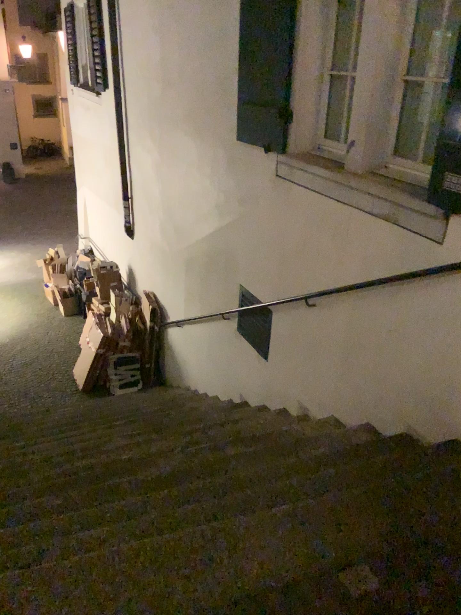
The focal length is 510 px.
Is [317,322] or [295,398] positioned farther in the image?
[295,398]

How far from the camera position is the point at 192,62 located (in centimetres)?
446

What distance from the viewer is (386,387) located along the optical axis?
9.41 ft

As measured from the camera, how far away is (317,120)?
3.37 meters

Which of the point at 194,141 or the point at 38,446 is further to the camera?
the point at 194,141

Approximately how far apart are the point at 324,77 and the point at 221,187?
1.54m

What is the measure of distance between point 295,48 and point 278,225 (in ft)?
3.81

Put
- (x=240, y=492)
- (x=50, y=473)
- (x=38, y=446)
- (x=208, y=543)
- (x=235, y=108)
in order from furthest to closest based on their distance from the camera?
(x=235, y=108)
(x=38, y=446)
(x=50, y=473)
(x=240, y=492)
(x=208, y=543)

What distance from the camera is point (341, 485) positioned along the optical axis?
208 centimetres

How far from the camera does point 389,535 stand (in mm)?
1680

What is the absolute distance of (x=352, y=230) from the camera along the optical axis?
2.96 meters

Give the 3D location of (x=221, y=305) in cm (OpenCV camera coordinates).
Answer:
(-8, 4, 485)

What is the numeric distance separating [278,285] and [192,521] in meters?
2.24

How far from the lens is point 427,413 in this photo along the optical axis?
2.59m

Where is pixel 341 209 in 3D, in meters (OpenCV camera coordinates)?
(0.66, -0.55, 3.04)

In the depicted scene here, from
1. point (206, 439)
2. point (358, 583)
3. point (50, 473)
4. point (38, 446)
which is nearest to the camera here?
point (358, 583)

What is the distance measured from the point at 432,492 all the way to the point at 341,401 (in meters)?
1.41

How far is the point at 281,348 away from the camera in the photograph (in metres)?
3.97

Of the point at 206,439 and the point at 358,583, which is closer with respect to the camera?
the point at 358,583

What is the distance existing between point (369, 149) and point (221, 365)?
271 cm

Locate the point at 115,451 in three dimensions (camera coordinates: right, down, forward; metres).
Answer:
(-0.74, 0.98, 3.32)

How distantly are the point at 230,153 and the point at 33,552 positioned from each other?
3.37 m

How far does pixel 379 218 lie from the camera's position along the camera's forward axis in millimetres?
2740
